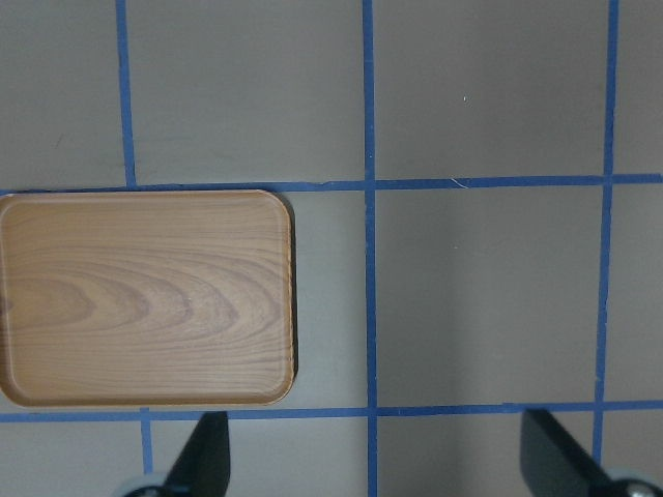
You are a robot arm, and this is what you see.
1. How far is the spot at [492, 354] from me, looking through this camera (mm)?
Estimated at 510 mm.
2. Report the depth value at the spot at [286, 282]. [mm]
499 mm.
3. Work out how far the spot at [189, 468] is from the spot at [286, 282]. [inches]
My estimate is 15.1 in.
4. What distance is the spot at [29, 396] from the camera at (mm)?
That's 511 mm.
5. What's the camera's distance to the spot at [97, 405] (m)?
The depth is 0.513 m.
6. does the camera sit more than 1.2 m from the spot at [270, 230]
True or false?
false
